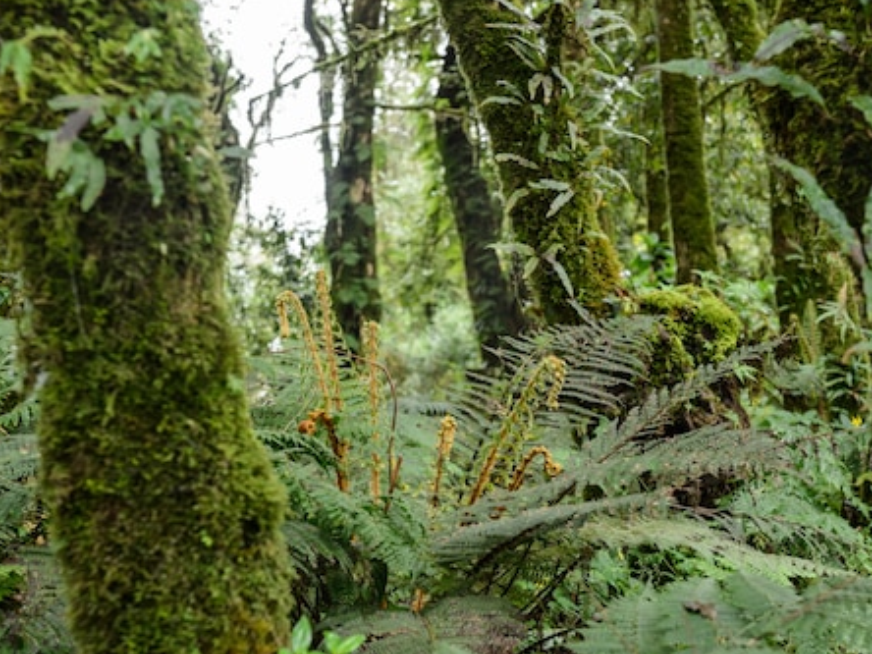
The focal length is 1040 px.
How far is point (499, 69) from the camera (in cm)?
334.4
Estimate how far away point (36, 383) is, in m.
1.73
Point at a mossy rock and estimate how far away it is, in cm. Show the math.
Location: (688, 330)
Opposite edges: (649, 374), (717, 297)
Size in the image = √((717 − 649)² + (374 − 297)²) = 103 px
Real size ≈ 33.3 cm
Distance = focal length × real size / size in the image = 1040 × 33.3 / 103 = 336.2 cm
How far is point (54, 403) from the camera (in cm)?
171.8
